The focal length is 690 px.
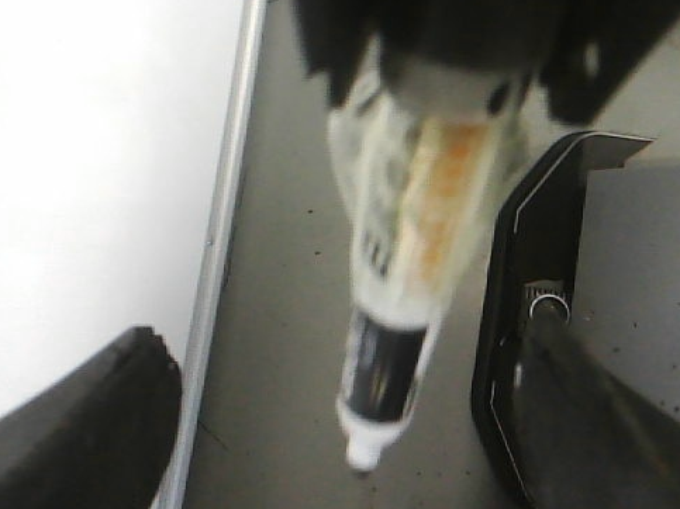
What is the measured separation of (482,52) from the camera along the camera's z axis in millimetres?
67

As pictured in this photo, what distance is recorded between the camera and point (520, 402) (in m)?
0.115

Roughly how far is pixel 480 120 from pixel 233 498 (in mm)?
1085

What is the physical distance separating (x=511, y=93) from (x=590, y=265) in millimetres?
807

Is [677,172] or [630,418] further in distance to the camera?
[677,172]

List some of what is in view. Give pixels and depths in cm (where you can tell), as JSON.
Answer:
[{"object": "round knob", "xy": [546, 304]}, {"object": "marker", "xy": [389, 339], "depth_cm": 11.0}]

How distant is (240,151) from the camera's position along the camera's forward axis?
1.369 feet

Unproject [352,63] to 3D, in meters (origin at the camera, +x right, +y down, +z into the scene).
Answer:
(0.001, -0.020, 0.073)

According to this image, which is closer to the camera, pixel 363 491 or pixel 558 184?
pixel 558 184

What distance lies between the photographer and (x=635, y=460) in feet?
0.267

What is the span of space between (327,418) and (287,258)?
0.830 feet

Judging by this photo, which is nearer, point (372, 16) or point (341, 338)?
point (372, 16)

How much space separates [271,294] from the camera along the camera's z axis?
42.81 inches

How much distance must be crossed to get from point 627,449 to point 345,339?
39.15 inches

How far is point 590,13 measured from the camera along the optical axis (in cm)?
6.2

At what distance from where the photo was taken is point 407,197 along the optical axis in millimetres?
85

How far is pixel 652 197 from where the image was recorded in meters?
0.719

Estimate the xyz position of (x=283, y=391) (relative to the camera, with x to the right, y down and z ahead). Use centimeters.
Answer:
(-8.7, 21.1, 107.7)
